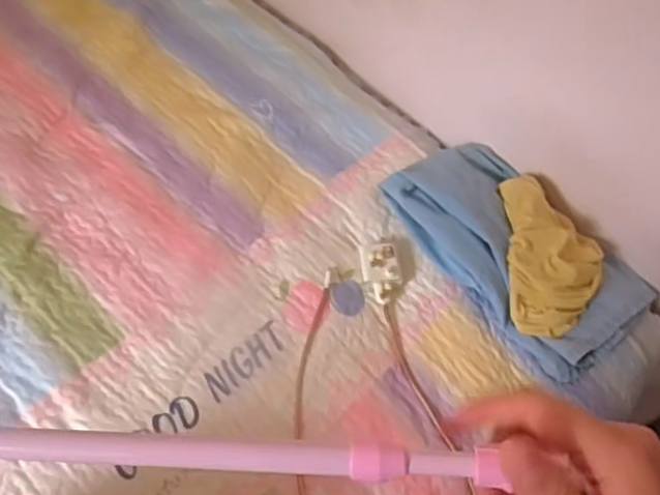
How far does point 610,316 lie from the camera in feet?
3.08

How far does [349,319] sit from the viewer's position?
3.048 feet

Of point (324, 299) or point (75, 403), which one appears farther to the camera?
point (324, 299)

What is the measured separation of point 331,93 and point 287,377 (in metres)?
0.52

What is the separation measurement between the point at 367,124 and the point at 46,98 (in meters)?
0.52

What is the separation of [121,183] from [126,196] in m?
0.03

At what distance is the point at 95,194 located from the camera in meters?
1.01

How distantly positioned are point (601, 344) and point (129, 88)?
2.717 feet

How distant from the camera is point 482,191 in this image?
3.276ft

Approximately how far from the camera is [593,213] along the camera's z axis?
1.06 metres

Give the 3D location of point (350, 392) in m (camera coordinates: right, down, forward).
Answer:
(0.026, 0.186, 0.866)

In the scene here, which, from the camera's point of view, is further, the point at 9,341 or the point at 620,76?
the point at 620,76

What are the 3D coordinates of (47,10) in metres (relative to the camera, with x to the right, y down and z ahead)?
(-0.493, -0.412, 1.178)

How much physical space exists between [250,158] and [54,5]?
472mm

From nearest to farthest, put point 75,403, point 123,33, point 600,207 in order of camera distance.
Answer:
point 75,403 → point 600,207 → point 123,33

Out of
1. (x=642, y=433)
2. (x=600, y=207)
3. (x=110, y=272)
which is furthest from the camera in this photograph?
(x=600, y=207)

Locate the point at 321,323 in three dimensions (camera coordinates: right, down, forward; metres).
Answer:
(-0.012, 0.103, 0.917)

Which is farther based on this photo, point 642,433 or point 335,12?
point 335,12

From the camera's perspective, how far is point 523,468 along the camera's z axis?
0.25m

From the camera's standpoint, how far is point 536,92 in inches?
40.85

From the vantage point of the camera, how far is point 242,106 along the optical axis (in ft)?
3.68

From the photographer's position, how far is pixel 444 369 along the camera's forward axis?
0.90 metres

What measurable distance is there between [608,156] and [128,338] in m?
0.74
